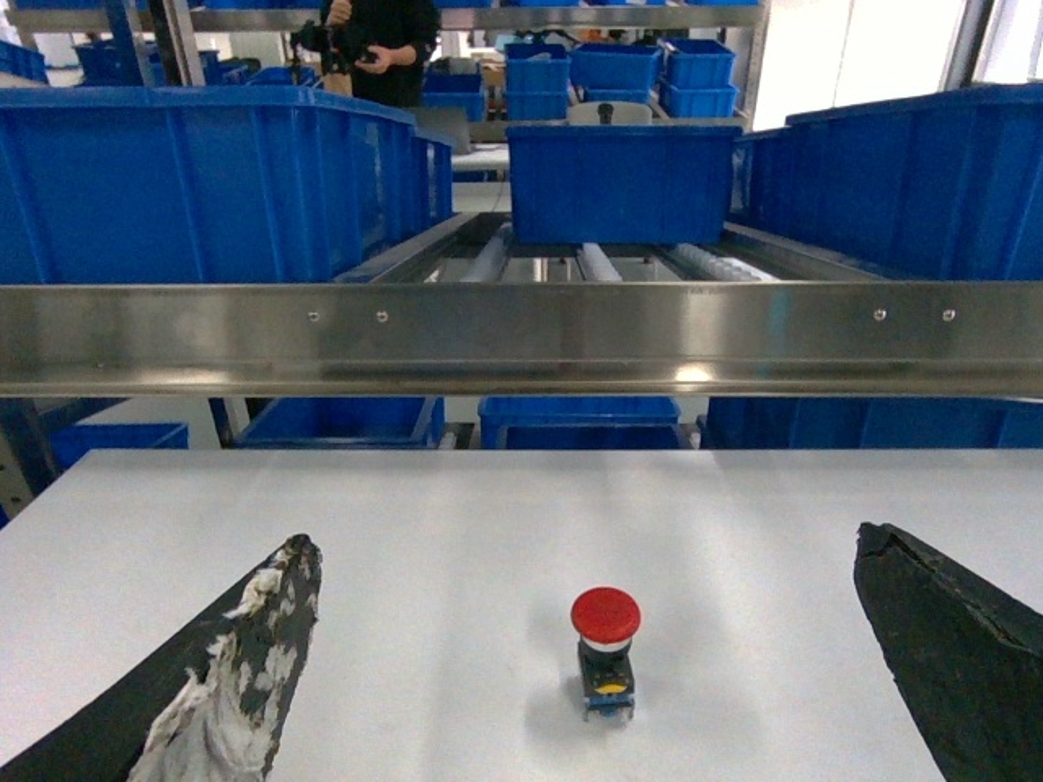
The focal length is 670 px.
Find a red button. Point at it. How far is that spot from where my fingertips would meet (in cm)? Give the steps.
Where the fingertips would meet: at (594, 555), depth ~ 10.0 cm
Red button: at (607, 615), depth ~ 36.3 cm
Ahead = object depth - fingertip depth = 36.3 - 10.0 = 26.3 cm
Right of the fingertips ~ 3.0 cm
Down from the fingertips ~ 9.2 cm
Straight-line distance = sqrt(ahead**2 + right**2 + down**2) = sqrt(26.3**2 + 3.0**2 + 9.2**2) = 28.0 cm
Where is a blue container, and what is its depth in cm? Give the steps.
Location: (664, 186)
Opposite edges: (512, 184), (730, 184)
Size in the image = 730 - 512 = 218 px
Real size ~ 32.1 cm
Depth = focal length * real size / size in the image = 670 * 32.1 / 218 = 98.7 cm
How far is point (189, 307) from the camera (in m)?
0.536
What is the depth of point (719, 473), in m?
0.607
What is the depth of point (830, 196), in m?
0.816
